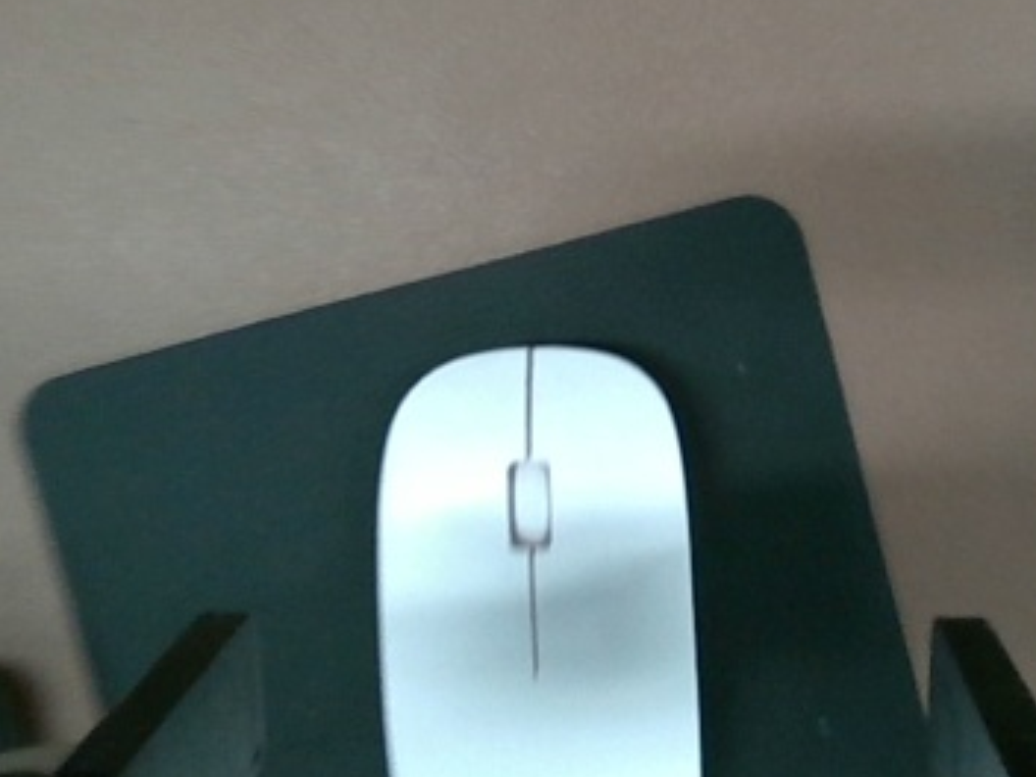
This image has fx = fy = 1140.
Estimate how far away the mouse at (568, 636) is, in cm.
20.5
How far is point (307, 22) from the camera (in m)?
0.23
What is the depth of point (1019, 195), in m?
0.23
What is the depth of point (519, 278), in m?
0.23
